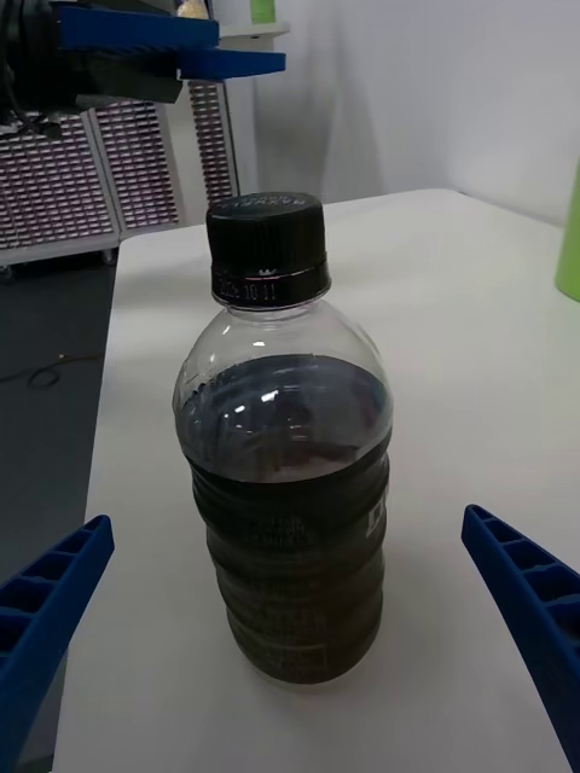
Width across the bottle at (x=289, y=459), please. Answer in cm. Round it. 6
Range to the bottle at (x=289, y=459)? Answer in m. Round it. 0.12
